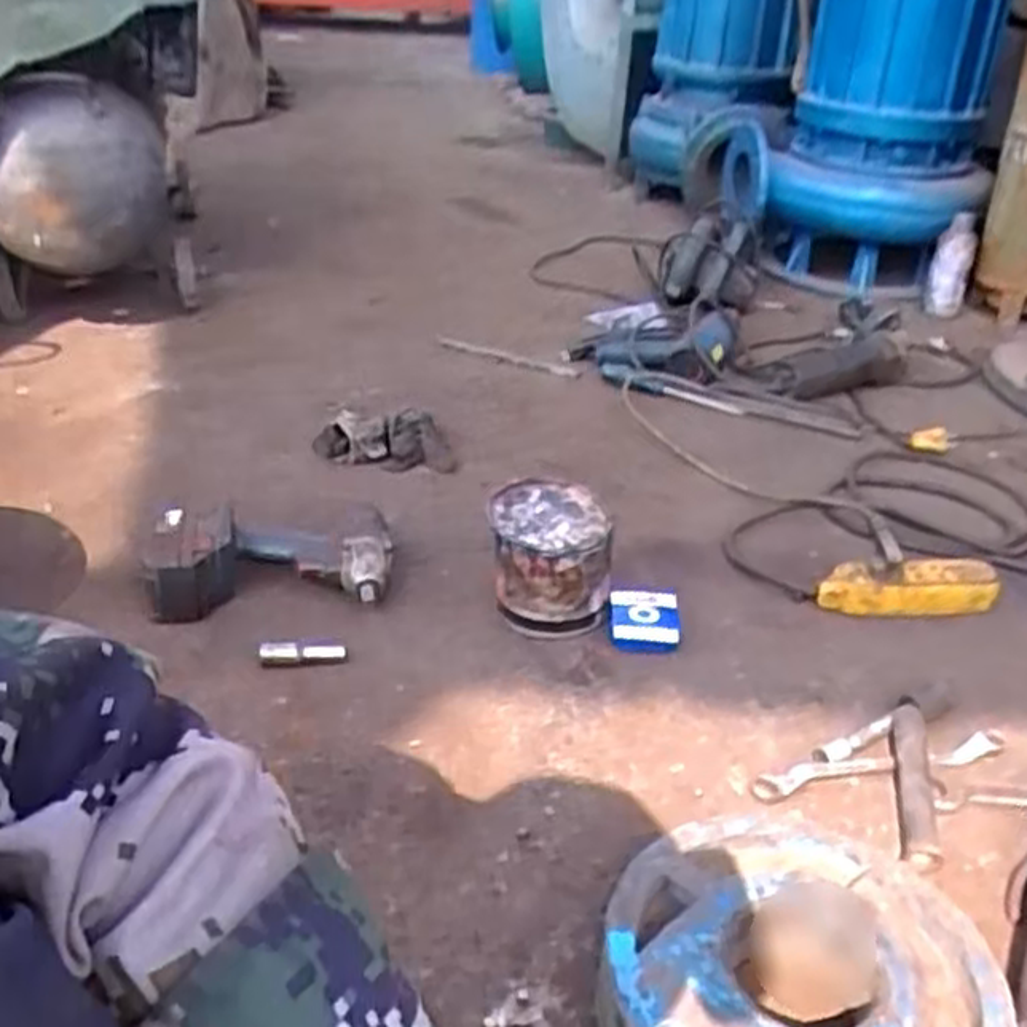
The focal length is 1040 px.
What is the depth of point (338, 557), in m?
1.034
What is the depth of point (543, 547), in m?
0.995
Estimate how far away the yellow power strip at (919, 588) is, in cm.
106.4
